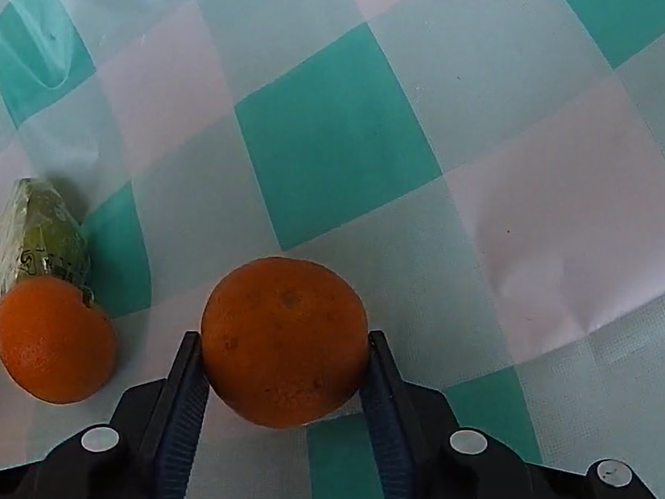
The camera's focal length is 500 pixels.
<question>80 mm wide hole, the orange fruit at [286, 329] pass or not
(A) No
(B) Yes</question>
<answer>B</answer>
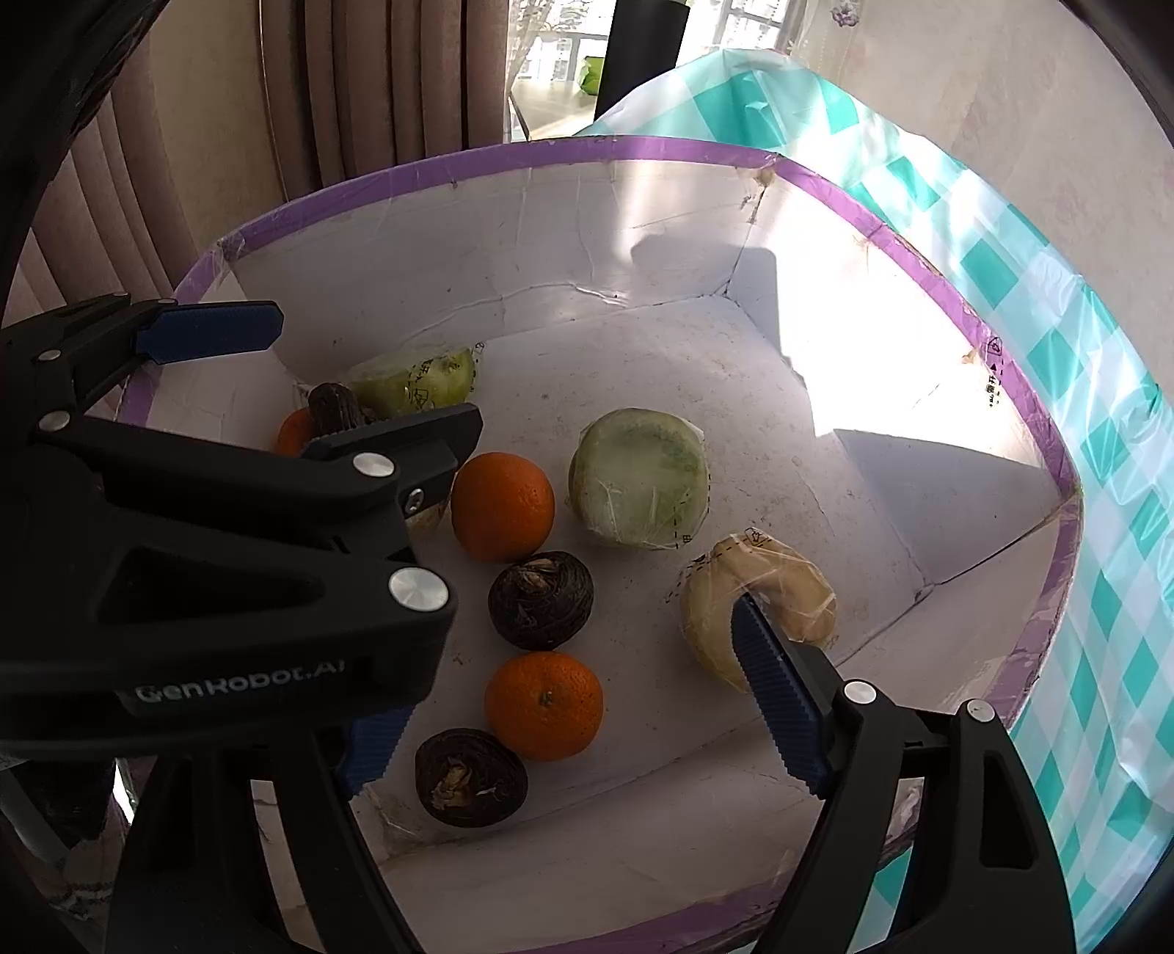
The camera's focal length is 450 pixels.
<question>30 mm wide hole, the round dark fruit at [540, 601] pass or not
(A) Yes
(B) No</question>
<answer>B</answer>
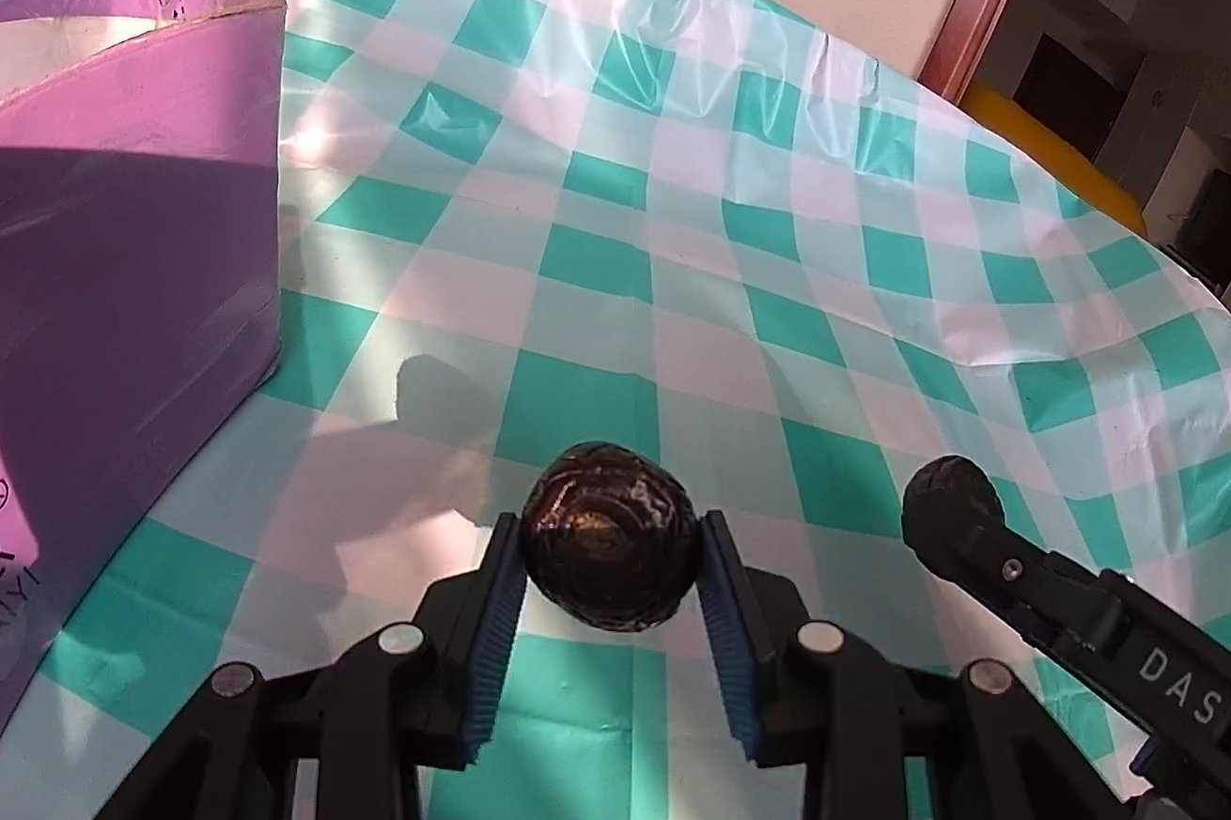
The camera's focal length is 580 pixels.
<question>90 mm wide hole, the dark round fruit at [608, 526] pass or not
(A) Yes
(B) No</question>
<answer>A</answer>
